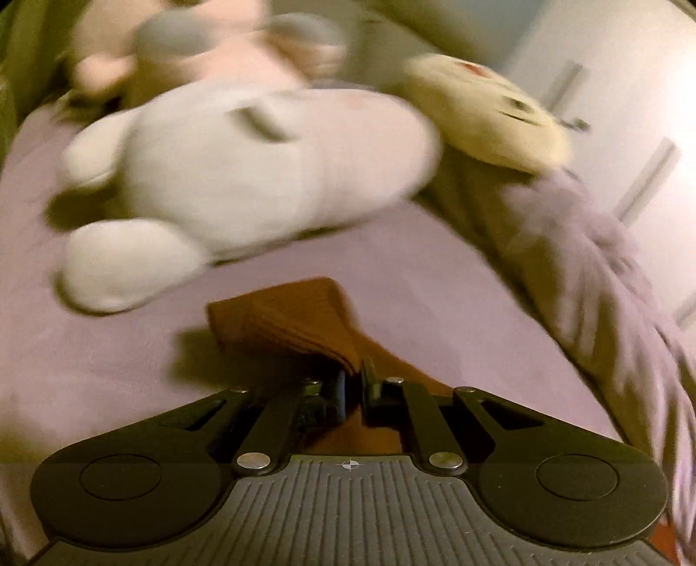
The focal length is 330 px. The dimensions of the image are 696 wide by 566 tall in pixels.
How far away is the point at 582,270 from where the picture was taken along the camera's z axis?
0.398 meters

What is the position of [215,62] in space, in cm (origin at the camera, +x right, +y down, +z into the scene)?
(-13.5, -22.6, 25.2)

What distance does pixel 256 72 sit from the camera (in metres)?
0.298

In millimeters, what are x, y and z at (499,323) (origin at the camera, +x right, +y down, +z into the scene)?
(190, 47, 380)

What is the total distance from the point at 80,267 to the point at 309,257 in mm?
195

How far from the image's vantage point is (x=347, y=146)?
0.831 feet

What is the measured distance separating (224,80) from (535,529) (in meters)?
0.288

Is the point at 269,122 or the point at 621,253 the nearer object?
the point at 269,122

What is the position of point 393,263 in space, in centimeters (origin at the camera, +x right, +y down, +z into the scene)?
(4.9, -2.5, 35.6)

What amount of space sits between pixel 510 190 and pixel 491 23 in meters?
1.693

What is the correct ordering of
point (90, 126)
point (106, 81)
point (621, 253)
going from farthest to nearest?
1. point (621, 253)
2. point (106, 81)
3. point (90, 126)

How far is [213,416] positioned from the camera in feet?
0.255

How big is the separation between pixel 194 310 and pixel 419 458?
0.192 meters

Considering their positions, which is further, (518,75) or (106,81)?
(518,75)

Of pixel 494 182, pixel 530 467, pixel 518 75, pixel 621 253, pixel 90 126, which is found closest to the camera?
pixel 530 467

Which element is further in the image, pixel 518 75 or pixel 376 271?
pixel 518 75

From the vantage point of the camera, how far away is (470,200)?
48.8 cm

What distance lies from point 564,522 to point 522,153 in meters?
0.474

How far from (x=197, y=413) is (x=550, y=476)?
0.284ft

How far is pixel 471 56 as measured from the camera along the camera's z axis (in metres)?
1.104

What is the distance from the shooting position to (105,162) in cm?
17.1

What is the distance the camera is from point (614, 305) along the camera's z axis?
0.371 metres

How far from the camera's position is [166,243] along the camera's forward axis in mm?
181
